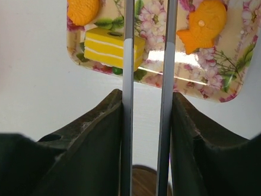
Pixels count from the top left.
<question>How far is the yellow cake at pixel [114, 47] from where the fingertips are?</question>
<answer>0.120 m, roughly.</answer>
